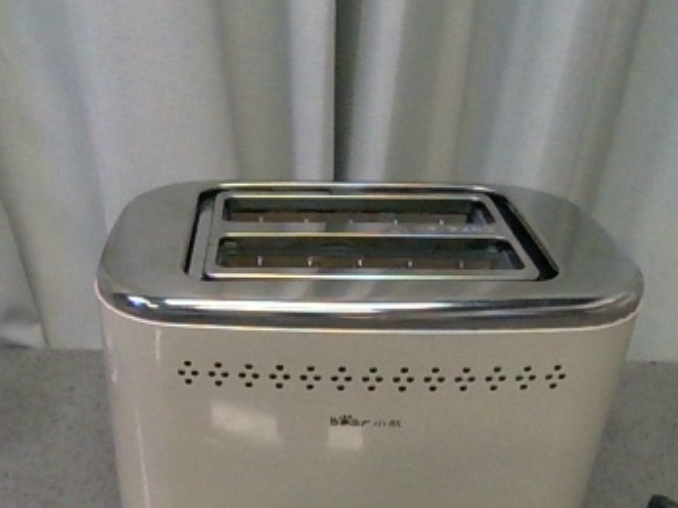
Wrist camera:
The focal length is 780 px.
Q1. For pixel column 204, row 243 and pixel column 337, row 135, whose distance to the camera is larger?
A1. pixel column 337, row 135

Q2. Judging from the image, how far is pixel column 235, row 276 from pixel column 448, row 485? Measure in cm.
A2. 14.0cm

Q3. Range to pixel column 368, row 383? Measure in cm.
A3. 33.3cm

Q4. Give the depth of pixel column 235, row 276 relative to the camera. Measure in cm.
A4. 33.4cm

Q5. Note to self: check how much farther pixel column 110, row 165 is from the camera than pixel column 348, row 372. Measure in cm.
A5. 19.9cm

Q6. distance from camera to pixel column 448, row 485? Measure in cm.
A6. 36.3cm

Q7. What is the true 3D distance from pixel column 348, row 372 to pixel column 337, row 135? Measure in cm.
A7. 27.0cm

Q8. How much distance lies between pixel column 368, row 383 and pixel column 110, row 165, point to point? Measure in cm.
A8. 28.4cm

